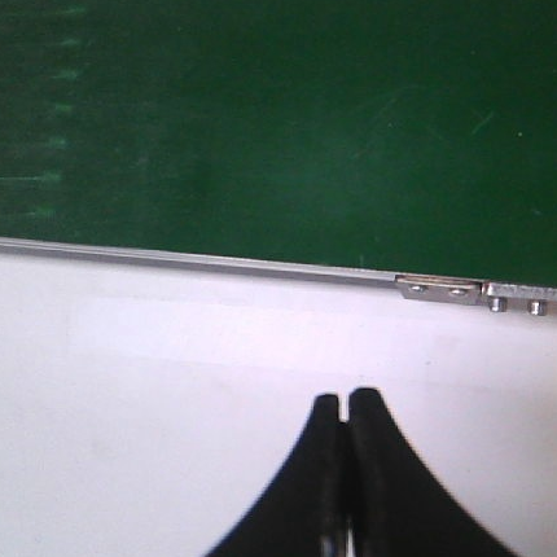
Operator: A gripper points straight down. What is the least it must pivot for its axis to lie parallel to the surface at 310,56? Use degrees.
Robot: 89
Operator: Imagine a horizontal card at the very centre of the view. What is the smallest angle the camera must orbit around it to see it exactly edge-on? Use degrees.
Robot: 75
